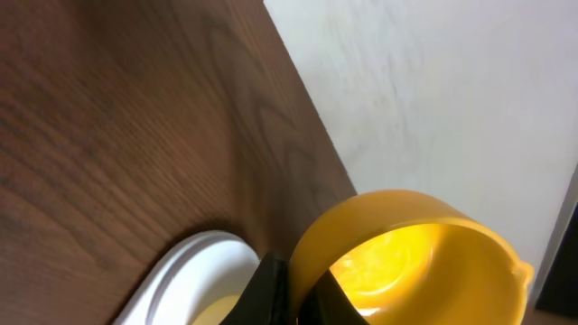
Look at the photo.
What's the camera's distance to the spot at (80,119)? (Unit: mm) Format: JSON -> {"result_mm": 225}
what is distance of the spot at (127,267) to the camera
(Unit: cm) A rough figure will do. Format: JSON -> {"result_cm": 26}
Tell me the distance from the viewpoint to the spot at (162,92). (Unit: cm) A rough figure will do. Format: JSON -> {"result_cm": 28}
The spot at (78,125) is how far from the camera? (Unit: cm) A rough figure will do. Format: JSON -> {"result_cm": 22}
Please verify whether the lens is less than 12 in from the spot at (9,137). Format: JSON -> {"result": true}
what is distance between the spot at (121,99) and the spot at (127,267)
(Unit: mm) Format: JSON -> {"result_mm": 149}
